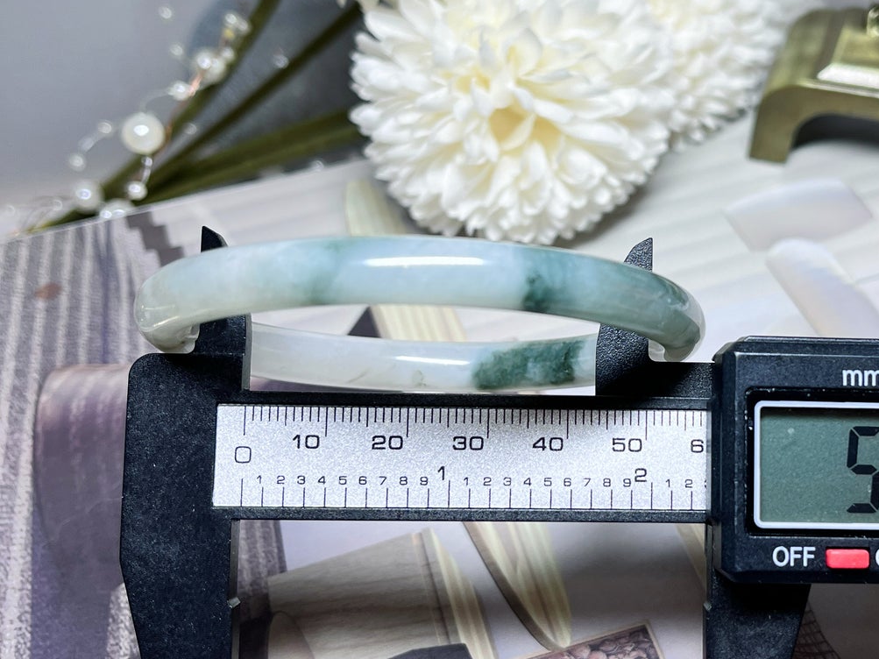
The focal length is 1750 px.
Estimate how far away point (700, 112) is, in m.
0.344
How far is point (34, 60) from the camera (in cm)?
36.1
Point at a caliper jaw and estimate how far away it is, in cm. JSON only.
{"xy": [186, 566], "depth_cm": 23.6}
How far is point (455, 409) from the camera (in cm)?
23.9
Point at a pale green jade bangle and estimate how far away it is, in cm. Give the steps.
Pixel: (415, 287)
Opposite edges: (138, 302), (699, 318)
Span in pixels = √((699 − 138)² + (318 − 302)²) = 561 px
Actual span ≈ 7.0 cm
Distance from the camera = focal length × actual span / span in pixels = 1750 × 7.0 / 561 = 21.8 cm
